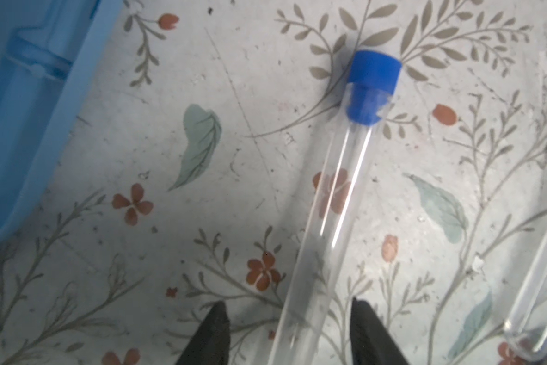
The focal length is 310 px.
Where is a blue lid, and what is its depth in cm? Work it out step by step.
Pixel: (373, 92)
Opposite edges: (348, 81), (391, 94)
Size in the image = sqrt((391 - 348)^2 + (94 - 81)^2) = 45 px
Physical size: about 1.4 cm
Distance from the camera = focal length * physical size / size in the image = 310 * 1.4 / 45 = 9.6 cm
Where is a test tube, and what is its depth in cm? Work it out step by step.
Pixel: (339, 181)
Opposite edges: (304, 232), (348, 245)
Size in the image = sqrt((348 - 304)^2 + (245 - 232)^2) = 46 px
Physical size: about 1.6 cm
Distance from the camera = focal length * physical size / size in the image = 310 * 1.6 / 46 = 10.8 cm
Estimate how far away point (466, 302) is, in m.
0.12
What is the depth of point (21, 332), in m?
0.10
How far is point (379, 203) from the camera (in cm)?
11.3
